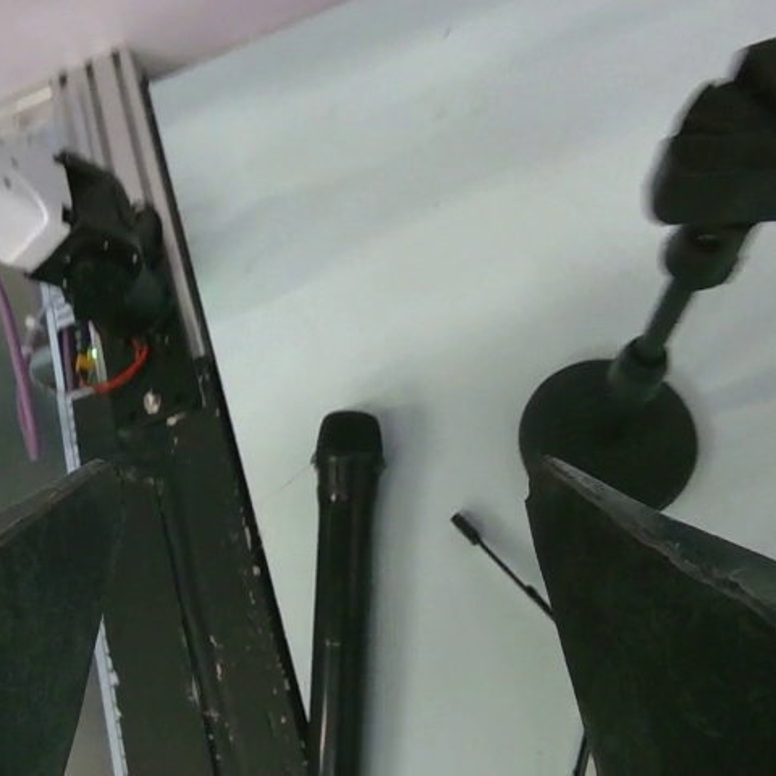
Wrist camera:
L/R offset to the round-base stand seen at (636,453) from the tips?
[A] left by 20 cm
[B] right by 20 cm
[B] right by 20 cm
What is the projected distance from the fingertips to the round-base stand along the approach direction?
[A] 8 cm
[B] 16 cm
[B] 16 cm
